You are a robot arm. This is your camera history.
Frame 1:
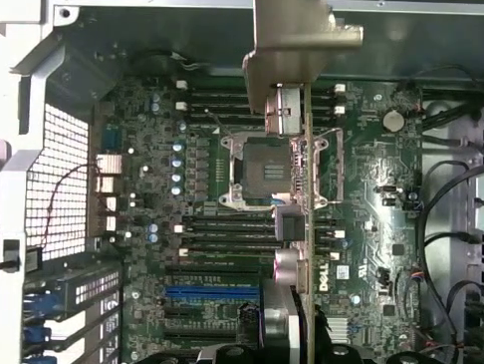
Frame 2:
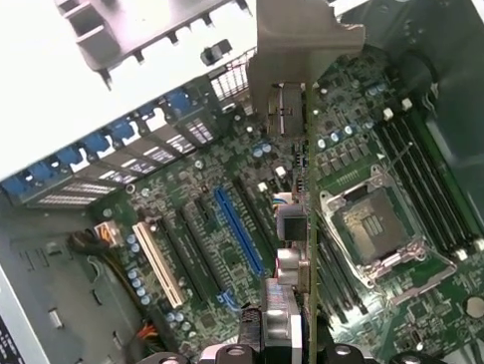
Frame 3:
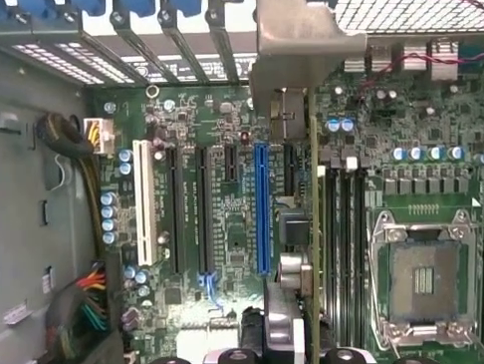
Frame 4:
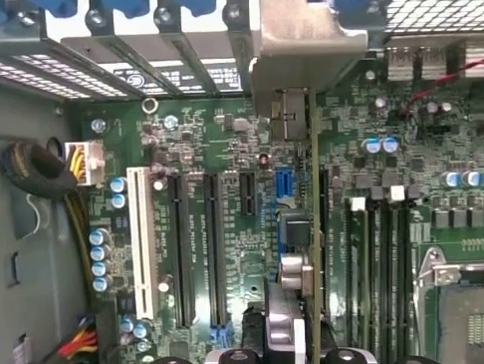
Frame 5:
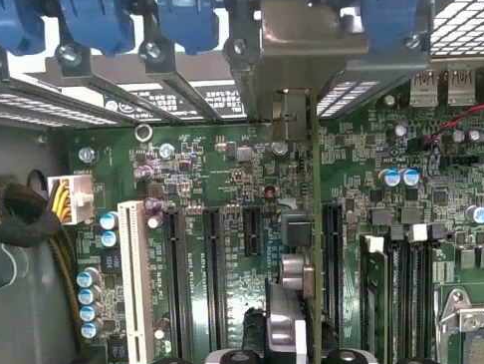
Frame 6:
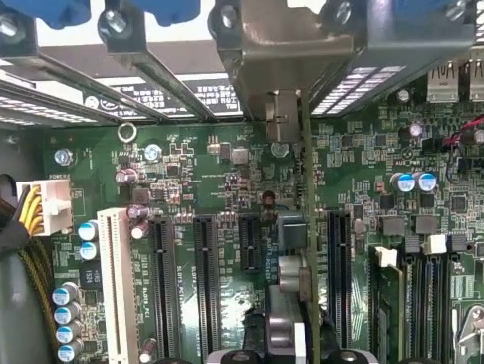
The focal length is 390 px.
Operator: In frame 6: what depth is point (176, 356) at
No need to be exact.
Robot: About 7 in.
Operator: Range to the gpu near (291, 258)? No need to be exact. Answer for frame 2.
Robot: 5 in, roughly.
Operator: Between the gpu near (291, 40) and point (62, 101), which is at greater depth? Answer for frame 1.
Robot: I think point (62, 101).
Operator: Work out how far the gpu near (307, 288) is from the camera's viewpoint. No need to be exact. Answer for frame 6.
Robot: It's 5 in away.
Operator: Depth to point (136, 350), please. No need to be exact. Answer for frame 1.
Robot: Maybe 15 in.
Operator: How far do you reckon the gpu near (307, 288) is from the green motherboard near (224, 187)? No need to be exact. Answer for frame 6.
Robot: 3 in
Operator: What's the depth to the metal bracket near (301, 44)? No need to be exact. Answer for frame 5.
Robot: 3 in.
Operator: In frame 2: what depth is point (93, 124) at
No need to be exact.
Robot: It's about 9 in away.
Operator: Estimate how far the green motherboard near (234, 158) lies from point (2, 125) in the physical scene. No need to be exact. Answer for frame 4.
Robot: The distance is about 4 in.
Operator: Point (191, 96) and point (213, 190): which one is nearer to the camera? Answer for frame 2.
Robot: It looks like point (191, 96) is nearer.
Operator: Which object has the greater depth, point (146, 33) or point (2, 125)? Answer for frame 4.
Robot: Point (2, 125) is further.
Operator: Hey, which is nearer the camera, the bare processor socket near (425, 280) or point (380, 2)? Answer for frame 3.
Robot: The closer one is point (380, 2).
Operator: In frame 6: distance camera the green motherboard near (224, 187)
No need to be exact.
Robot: Roughly 7 in.
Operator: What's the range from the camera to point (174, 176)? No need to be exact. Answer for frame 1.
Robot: Its depth is about 15 in.
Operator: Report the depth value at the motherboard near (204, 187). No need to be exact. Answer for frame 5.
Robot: 8 in, roughly.
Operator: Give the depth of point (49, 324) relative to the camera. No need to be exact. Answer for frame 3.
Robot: About 9 in.
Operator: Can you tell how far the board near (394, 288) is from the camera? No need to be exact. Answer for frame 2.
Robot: That's 14 in.
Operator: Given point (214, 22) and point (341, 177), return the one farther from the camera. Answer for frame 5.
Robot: Point (341, 177) is further.
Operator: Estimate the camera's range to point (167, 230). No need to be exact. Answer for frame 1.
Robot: Depth: 15 in.
